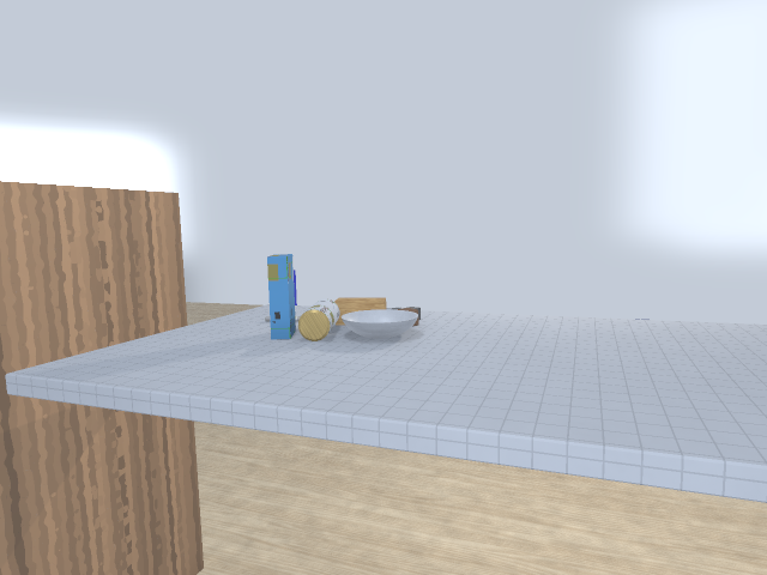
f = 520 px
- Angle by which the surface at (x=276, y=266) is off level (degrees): 90 deg
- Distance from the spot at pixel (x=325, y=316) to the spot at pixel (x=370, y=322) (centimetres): 8 centimeters
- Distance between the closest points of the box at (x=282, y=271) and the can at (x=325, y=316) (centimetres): 2 centimeters
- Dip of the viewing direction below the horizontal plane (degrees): 7 deg
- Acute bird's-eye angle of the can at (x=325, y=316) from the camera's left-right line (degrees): 87 deg
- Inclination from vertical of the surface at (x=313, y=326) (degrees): 0 deg
